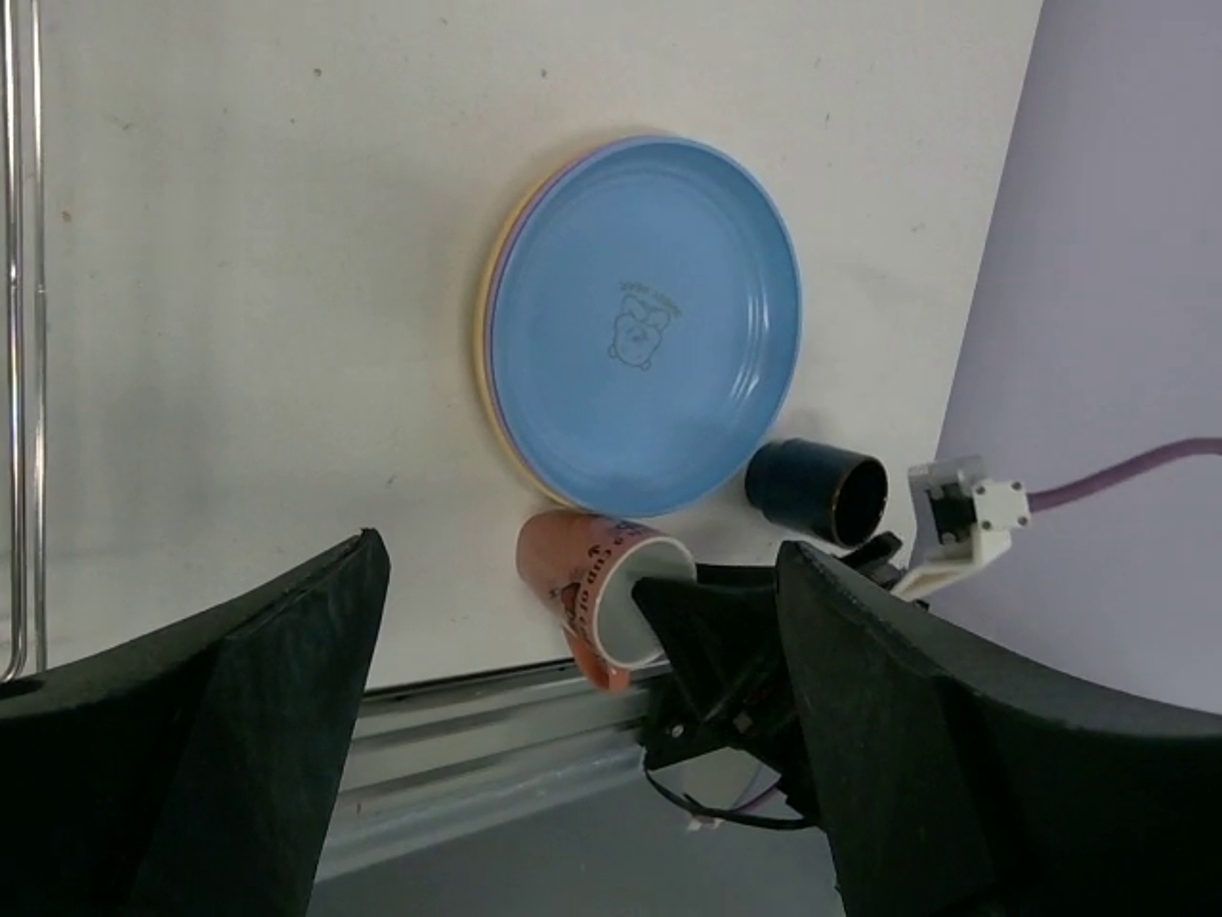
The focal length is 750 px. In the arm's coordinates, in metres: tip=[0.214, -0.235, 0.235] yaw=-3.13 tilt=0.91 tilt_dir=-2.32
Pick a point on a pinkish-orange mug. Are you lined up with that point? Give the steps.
Pinkish-orange mug: at (583, 562)
Going straight down, the gripper lands at: (242, 396)
Offset right in the picture ≈ 0.127 m
Offset up in the picture ≈ -0.086 m
Picture right, in the arm's axes = (cos(yaw), sin(yaw)) = (cos(-3.13), sin(-3.13)) = (-1.000, -0.012)
Picture up, in the arm's axes = (-sin(yaw), cos(yaw)) = (0.012, -1.000)
Move = offset right × picture right + offset up × picture up = 0.127 × (-1.000, -0.012) + (-0.086) × (0.012, -1.000) = (-0.128, 0.084) m
Goal = tip + move = (0.214, -0.235) + (-0.128, 0.084) = (0.086, -0.151) m
Distance to move = √((-0.128)² + 0.084²) = 0.153 m
Lined up (within 0.02 m)? 0.153 ≥ 0.02, so no
